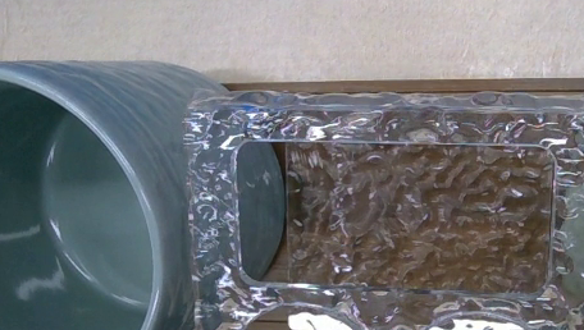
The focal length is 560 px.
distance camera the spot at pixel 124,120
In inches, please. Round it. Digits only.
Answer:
6
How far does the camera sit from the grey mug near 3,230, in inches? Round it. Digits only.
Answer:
8
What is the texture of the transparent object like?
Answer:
It has a wavy, rippled texture that catches the light.
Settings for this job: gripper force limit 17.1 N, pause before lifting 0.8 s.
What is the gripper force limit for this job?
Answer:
17.1 N
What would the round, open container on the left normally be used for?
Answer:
It would normally be used for holding something, such as a drink.
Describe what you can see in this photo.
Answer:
A glossy blue-green cup-like container lies at the left with its open mouth showing. Next to it is a clear, rippled object with a rectangular frame, through which a brown surface can be seen. A pale, off-white surface runs along the top.
